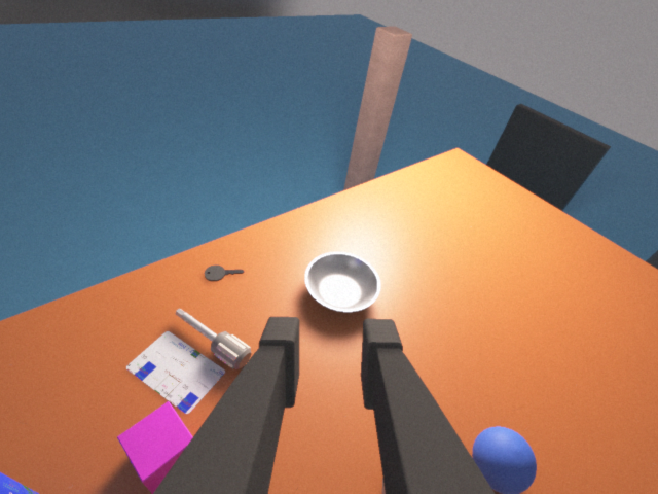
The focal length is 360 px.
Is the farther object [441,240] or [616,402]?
[441,240]

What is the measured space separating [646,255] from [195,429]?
276.2 cm

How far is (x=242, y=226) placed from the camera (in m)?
1.858

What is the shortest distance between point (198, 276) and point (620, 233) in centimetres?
276.3

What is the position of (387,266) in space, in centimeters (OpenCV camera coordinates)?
(8.6, 2.8, 53.4)

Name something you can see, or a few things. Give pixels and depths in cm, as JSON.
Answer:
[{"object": "block", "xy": [155, 445], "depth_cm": 29.5}, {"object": "bowl", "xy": [342, 281], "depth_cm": 49.6}, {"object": "card", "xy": [176, 372], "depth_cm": 38.1}, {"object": "ball", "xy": [505, 460], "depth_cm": 31.4}, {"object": "key", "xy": [219, 273], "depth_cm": 47.8}, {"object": "screwdriver", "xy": [221, 343], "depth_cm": 38.5}]

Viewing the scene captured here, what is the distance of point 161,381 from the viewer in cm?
37.3

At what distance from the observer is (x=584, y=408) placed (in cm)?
41.5

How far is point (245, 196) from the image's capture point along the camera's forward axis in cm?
203.7

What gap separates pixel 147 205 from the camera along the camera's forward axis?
1.874m

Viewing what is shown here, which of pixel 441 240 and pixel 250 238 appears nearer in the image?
pixel 250 238

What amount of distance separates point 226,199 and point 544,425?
1.849 m

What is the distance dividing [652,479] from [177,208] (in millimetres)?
1941

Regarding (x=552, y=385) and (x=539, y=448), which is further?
(x=552, y=385)

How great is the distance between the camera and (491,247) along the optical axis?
598mm

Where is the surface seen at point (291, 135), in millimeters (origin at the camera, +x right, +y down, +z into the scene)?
(-270, -801, 2593)

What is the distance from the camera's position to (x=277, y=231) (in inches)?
21.82

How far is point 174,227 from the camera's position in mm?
1787
